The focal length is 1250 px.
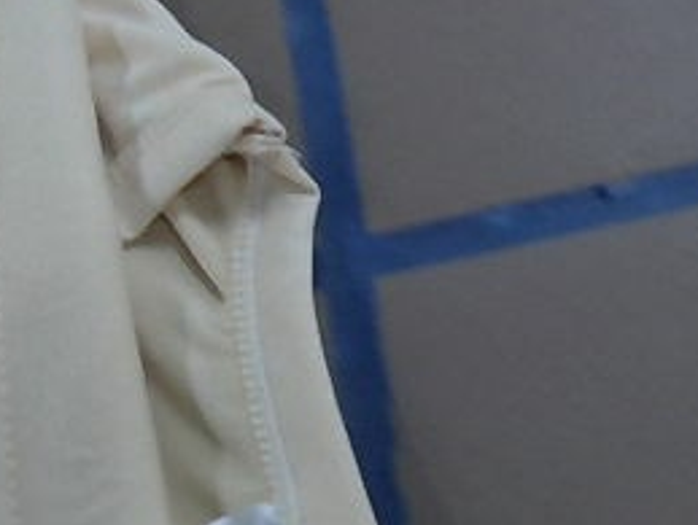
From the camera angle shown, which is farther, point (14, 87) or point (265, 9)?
point (265, 9)

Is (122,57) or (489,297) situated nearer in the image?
(489,297)

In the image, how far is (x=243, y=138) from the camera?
24.8 cm

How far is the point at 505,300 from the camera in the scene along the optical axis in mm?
237

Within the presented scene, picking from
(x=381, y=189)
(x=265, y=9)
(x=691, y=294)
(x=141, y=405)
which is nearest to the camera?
(x=141, y=405)

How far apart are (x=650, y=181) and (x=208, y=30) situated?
105 mm

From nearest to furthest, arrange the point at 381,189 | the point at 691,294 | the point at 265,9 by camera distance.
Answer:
1. the point at 691,294
2. the point at 381,189
3. the point at 265,9

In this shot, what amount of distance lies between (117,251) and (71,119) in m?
0.03

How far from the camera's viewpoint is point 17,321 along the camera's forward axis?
0.21 metres

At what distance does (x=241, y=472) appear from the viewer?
21.8 centimetres

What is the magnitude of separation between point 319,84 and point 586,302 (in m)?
0.08

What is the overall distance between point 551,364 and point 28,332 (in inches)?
3.61

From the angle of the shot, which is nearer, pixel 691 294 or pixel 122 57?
pixel 691 294

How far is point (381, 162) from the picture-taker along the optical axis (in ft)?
0.85

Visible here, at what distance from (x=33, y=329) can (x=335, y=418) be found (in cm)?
5.3

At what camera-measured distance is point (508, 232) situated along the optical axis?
244 millimetres

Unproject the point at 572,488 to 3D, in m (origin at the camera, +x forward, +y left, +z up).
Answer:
(0.216, -0.039, -0.040)

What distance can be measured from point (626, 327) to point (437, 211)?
4.6 centimetres

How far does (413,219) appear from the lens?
25.0 cm

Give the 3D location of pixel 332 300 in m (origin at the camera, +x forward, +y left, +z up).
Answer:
(0.245, 0.003, -0.007)

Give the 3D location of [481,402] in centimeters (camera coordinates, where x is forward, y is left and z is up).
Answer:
(22.8, -2.4, -2.6)

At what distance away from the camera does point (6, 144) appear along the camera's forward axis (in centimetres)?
23.3

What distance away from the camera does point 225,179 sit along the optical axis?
249mm
